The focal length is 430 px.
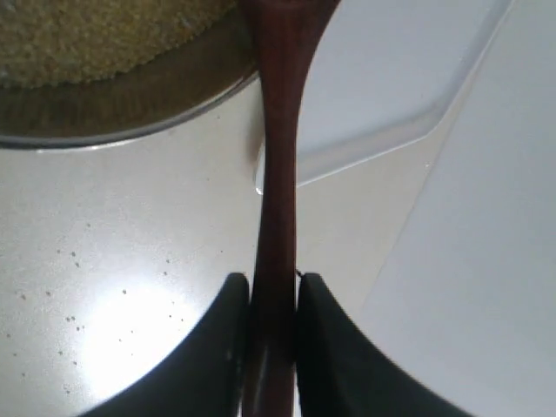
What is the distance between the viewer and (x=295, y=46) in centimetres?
11.1

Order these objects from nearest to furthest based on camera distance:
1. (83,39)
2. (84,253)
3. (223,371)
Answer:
(223,371), (83,39), (84,253)

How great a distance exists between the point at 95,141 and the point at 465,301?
65.5 cm

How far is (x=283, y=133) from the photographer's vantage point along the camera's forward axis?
11.0 cm

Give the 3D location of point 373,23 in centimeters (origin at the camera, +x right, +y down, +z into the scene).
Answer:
(6.0, -11.6, 26.6)

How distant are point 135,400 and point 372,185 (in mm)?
422

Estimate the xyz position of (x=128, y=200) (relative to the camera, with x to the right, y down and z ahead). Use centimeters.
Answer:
(-7.7, -0.4, 22.2)

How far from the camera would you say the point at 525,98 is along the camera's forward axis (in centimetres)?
43.4

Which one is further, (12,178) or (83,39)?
(12,178)

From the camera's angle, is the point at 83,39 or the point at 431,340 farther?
the point at 431,340

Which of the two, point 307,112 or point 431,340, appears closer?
point 307,112

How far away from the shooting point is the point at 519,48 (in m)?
0.414

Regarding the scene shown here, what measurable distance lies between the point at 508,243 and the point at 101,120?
54.2 centimetres

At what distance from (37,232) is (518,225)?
0.503 meters

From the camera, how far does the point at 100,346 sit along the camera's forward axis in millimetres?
298

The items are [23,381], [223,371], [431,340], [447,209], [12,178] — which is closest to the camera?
[223,371]

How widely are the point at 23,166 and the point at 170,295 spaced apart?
16.9 centimetres

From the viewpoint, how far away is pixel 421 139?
0.474m

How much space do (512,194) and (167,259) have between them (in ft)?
1.334

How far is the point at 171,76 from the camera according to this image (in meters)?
0.121

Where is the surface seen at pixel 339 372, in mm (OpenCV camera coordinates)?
(10, 27, 73)

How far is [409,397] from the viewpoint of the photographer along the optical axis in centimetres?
6.6

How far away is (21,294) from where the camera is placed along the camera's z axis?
0.215 meters
